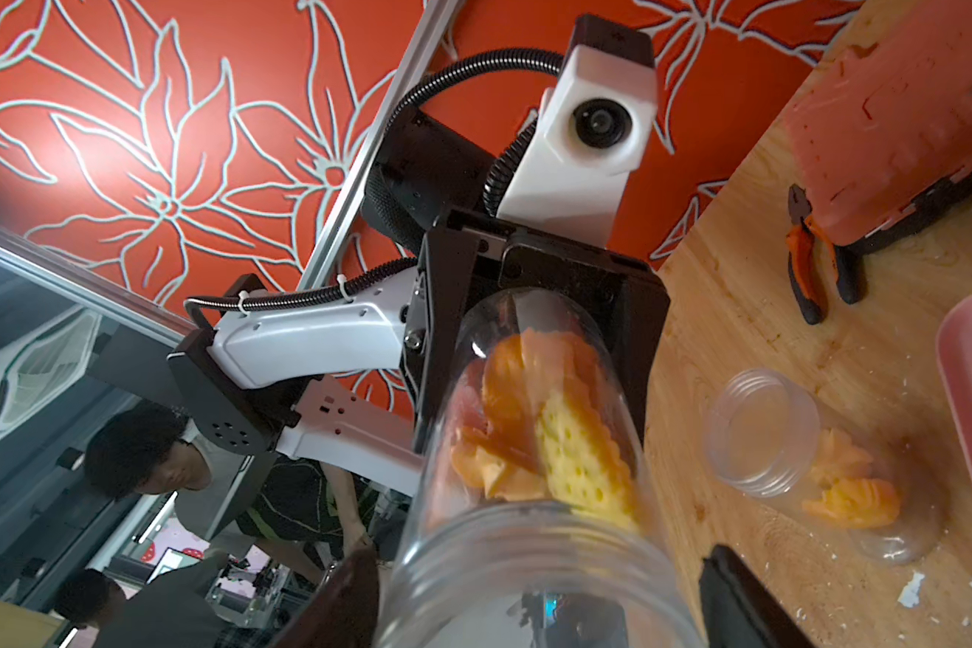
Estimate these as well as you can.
Q: Measure the gap from the fingertips to the jar seen at (x=786, y=449).
A: 366 millimetres
B: 60 millimetres
C: 109 millimetres
D: 200 millimetres
A: D
